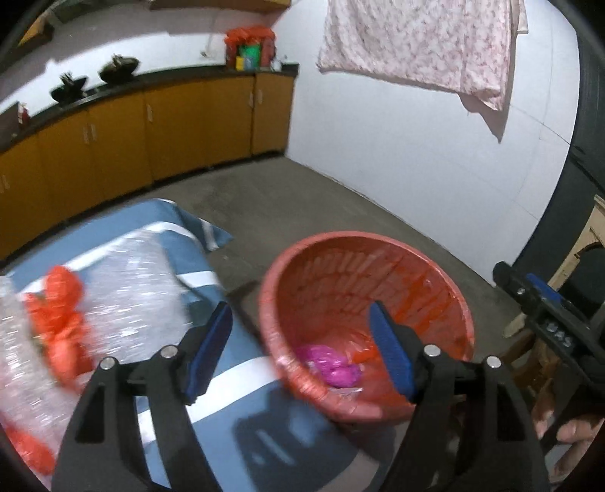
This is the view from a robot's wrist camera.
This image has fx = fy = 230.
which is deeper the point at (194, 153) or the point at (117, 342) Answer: the point at (194, 153)
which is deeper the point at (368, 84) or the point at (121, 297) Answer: the point at (368, 84)
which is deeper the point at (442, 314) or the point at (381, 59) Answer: the point at (381, 59)
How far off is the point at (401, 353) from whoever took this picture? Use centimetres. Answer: 7.3cm
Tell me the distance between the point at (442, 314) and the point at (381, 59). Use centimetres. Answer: 142.0cm
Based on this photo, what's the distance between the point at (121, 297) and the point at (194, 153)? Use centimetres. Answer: 156.0cm
